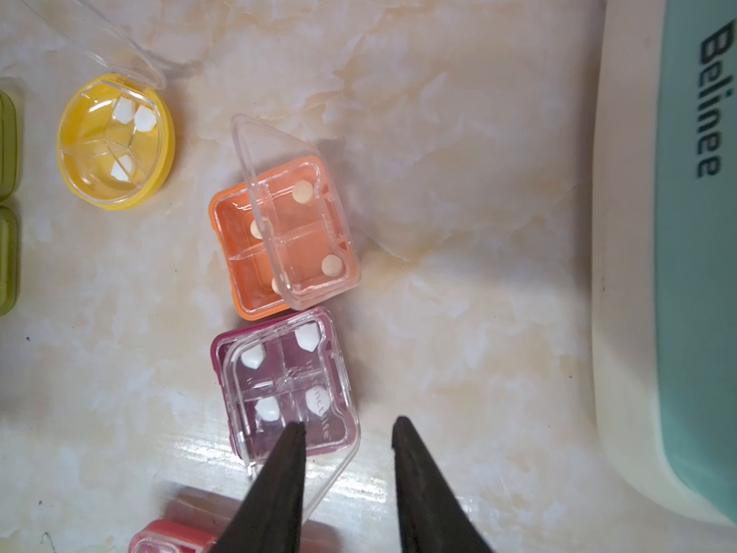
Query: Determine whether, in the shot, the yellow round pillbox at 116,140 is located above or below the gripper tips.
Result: The yellow round pillbox at 116,140 appears above the gripper tips in the shot.
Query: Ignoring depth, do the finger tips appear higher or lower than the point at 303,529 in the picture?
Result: In the picture, the finger tips appear higher than the point at 303,529.
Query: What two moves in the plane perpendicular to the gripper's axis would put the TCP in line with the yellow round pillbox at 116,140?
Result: To line the gripper up with the yellow round pillbox at 116,140 in its own frame, it should move 14.6cm to the left and 6.2cm up.
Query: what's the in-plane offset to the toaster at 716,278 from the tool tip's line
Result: In its own frame, the gripper should go toward the toaster at 716,278 by 11.8cm to the right and 3.7cm up.
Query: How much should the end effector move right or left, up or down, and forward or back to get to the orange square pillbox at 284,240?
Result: The gripper-frame move from the fingertips to the orange square pillbox at 284,240 is 3.8cm to the left, 1.8cm up and 10.0cm forward.
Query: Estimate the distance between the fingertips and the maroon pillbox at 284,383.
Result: Distance from the claw tips to the maroon pillbox at 284,383 is estimated at 8.5cm.
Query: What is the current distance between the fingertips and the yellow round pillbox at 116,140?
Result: From the fingertips, the distance to the yellow round pillbox at 116,140 comes to 21.3cm.
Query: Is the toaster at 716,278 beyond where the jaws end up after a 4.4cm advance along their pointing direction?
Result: no
